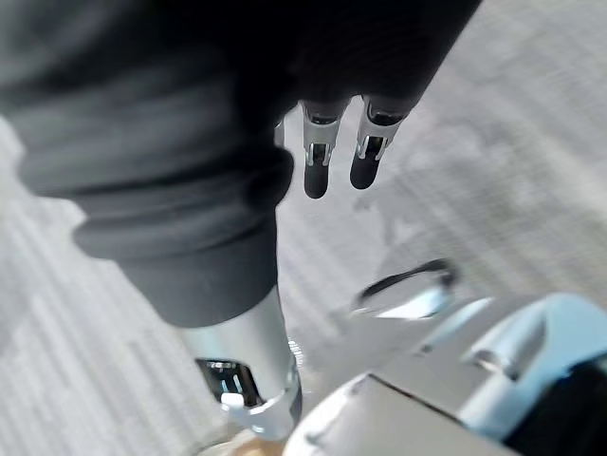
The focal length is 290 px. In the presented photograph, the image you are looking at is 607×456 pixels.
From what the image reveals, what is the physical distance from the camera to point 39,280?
0.90m

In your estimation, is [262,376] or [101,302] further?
[101,302]

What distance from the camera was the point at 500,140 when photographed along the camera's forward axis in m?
0.44

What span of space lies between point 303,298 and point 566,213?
0.43m

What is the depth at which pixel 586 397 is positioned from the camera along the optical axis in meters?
0.10

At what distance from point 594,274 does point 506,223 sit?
129mm

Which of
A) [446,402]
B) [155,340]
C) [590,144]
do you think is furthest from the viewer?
[155,340]

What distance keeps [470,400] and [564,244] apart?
17.76 inches

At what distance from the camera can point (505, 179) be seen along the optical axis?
43.5cm

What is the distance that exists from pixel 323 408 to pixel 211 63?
0.15m

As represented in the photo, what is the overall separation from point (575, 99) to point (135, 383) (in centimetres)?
106.5

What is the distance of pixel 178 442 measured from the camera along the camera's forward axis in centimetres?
69.6

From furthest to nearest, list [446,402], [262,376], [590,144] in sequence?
1. [590,144]
2. [446,402]
3. [262,376]

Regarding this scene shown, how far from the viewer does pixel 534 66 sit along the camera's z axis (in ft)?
1.38

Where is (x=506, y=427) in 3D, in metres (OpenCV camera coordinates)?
(0.072, 0.064, 0.096)

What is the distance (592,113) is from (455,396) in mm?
521

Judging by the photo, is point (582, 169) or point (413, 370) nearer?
point (413, 370)

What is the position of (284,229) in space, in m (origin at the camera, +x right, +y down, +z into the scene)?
(-0.023, -0.021, 0.575)

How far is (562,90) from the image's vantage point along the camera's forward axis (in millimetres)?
408

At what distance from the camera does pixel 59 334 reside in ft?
2.85

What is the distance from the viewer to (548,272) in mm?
417

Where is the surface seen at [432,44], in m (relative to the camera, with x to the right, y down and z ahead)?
(0.027, -0.039, 0.056)

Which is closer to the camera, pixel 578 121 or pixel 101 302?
pixel 578 121
